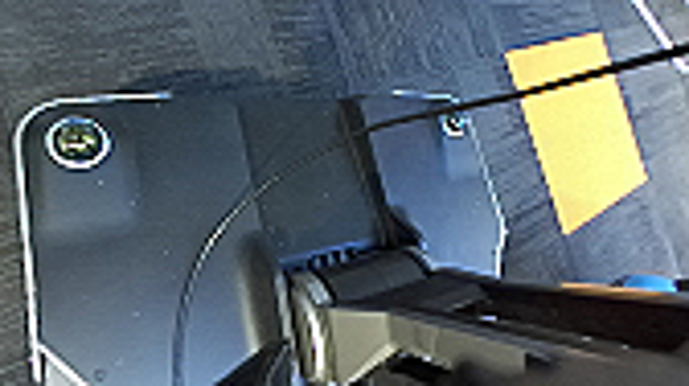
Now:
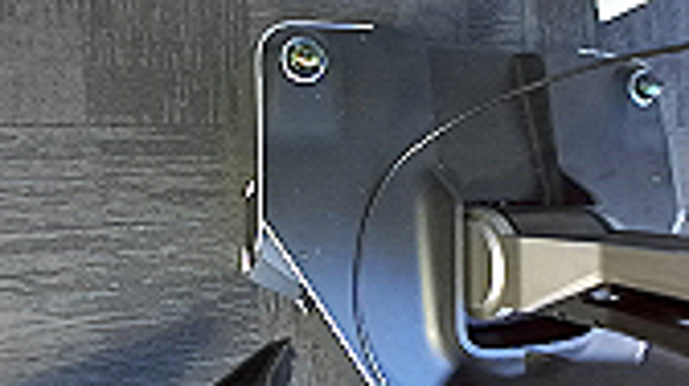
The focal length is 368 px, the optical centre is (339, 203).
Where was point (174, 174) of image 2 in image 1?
out of view
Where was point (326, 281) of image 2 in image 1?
out of view
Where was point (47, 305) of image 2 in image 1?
out of view
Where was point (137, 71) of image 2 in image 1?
out of view
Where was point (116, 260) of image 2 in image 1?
out of view
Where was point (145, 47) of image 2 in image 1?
out of view
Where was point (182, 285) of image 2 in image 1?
out of view
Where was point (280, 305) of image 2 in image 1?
out of view
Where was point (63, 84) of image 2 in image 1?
out of view
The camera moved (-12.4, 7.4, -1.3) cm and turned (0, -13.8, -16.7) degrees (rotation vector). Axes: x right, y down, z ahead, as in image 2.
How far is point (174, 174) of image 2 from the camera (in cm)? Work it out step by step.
In image 1: out of view, so can't triangulate
Estimated depth ≈ 64.3 cm
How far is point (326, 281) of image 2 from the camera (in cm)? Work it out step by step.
In image 1: out of view, so can't triangulate
Estimated depth ≈ 41.1 cm
